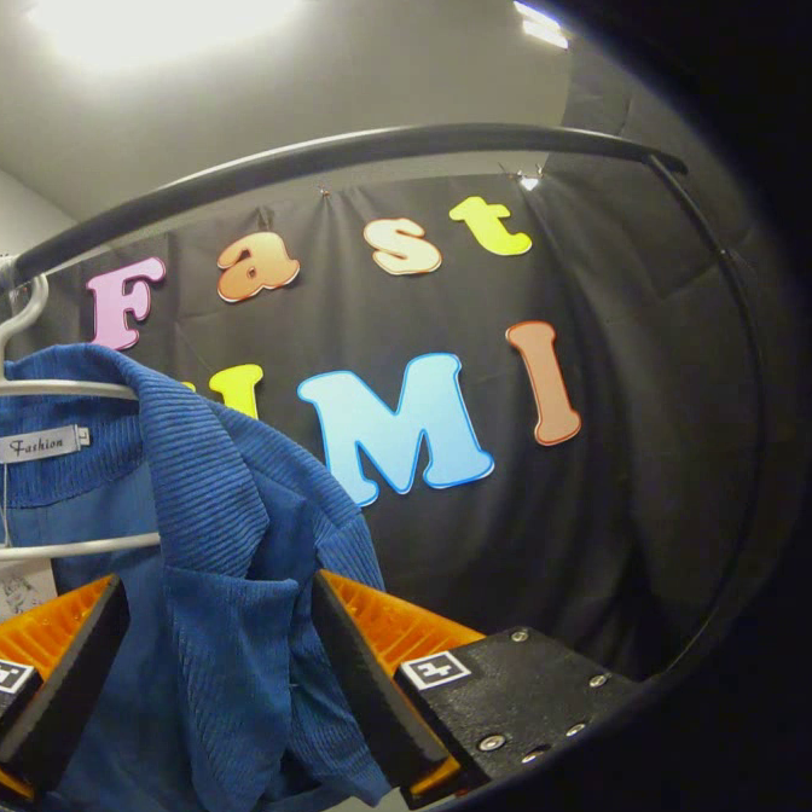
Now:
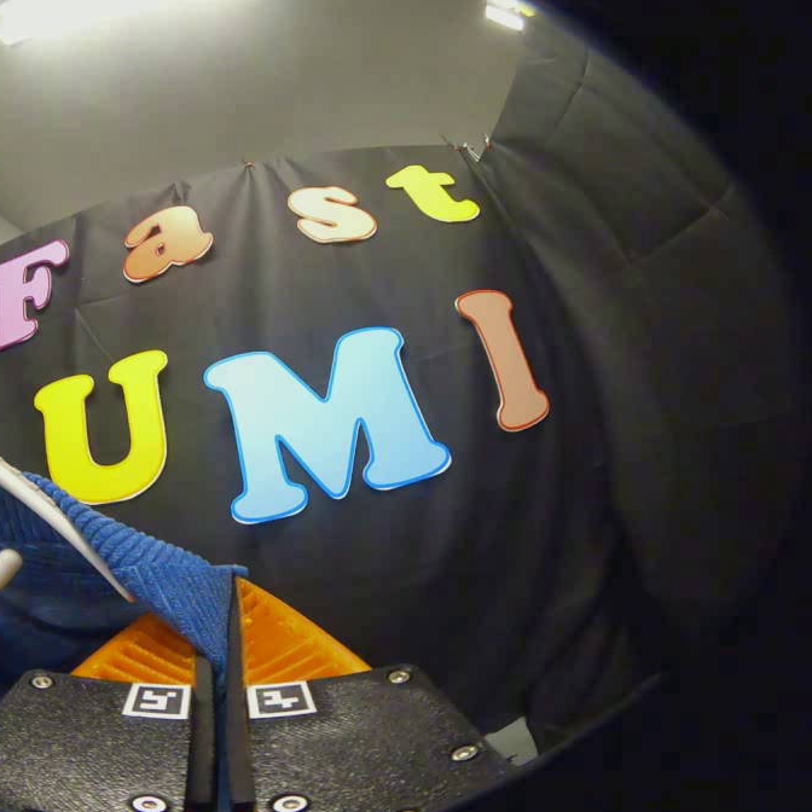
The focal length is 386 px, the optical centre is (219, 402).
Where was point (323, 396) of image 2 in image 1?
[394, 410]
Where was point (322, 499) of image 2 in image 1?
[389, 494]
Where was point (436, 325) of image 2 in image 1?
[489, 352]
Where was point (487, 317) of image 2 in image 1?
[532, 346]
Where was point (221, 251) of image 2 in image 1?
[307, 278]
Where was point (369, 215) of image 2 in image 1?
[434, 248]
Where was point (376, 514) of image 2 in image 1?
[432, 508]
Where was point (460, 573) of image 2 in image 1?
[496, 562]
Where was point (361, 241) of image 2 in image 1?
[428, 273]
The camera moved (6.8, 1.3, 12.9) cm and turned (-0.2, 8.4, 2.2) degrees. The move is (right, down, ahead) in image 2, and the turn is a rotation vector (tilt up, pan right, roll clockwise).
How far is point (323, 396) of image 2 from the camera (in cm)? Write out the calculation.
Match in image 1: (394, 410)
Lens distortion: too large to triangulate
Depth by eye ≈ 60.8 cm
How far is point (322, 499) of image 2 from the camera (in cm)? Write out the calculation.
Match in image 1: (389, 494)
Lens distortion: too large to triangulate
Depth by eye ≈ 54.3 cm
